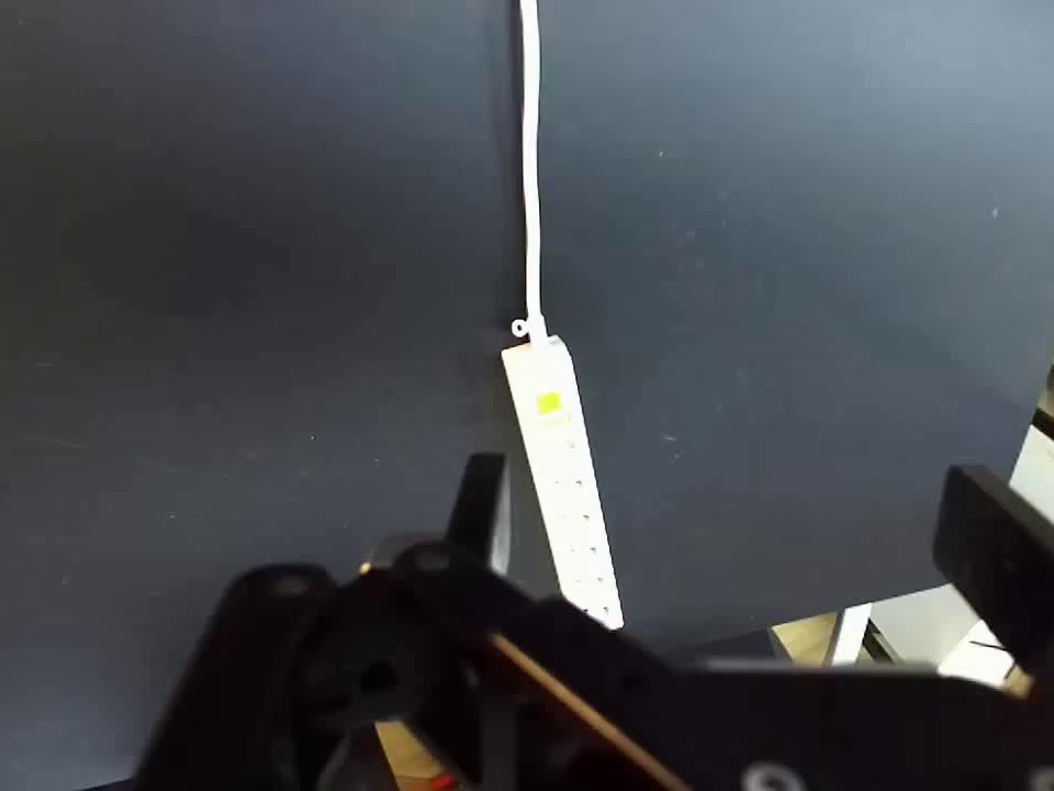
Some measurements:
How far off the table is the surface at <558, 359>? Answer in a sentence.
It's 2.8 cm up.

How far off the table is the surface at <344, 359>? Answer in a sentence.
It's 0.0 cm up.

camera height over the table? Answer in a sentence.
The camera is at 56.9 cm.

